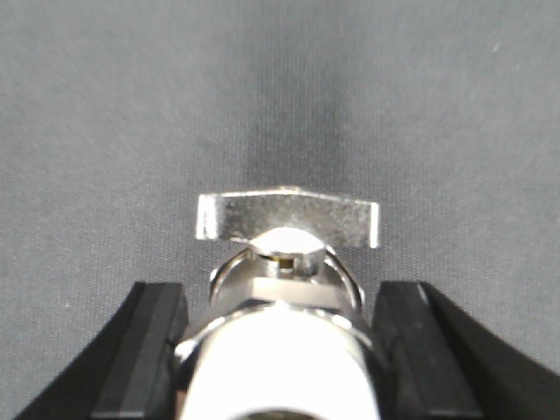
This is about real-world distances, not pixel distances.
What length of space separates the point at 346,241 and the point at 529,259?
174mm

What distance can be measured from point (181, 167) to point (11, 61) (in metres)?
0.11

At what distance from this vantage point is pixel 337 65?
0.25m

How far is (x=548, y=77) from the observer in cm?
24.9

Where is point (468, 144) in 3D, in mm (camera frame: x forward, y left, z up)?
(245, -105, 37)

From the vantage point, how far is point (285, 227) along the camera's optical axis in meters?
0.11

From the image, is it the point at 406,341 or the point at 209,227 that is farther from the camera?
the point at 209,227

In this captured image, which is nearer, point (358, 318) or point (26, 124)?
point (358, 318)

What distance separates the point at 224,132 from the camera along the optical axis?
0.24 meters

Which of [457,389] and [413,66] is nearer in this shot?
[457,389]

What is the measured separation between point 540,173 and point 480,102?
2.01 inches

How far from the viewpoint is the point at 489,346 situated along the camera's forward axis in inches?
3.21

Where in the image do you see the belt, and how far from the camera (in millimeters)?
(280,96), 246 millimeters

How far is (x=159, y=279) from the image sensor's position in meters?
0.23

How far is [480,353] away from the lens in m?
0.08

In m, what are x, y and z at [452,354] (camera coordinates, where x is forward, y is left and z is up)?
(0.087, -0.034, -0.028)

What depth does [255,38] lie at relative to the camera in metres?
0.25

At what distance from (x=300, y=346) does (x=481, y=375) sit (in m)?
0.03
